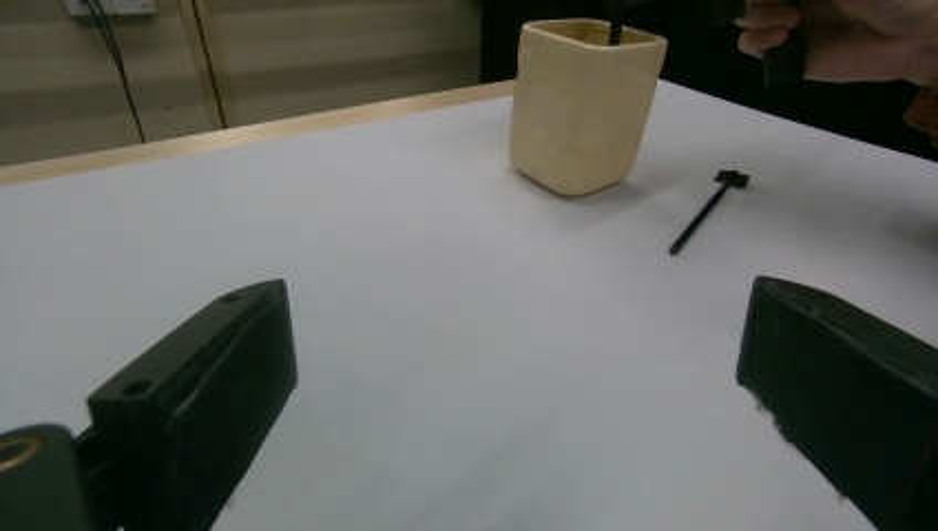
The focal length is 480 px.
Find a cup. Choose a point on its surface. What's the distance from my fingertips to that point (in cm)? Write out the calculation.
Where the fingertips would meet: pixel (510, 297), depth: about 11.4 cm
Cup: pixel (580, 105), depth: about 32.0 cm
Ahead = object depth - fingertip depth = 32.0 - 11.4 = 20.6 cm
Right of the fingertips: about 6.4 cm
Down from the fingertips: about -11.5 cm
Total distance = sqrt(ahead^2 + right^2 + down^2) = sqrt(20.6^2 + 6.4^2 + (-11.5)^2) = 24.4 cm
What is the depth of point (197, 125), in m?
1.342
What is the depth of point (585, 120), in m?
0.325
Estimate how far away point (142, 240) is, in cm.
28.9
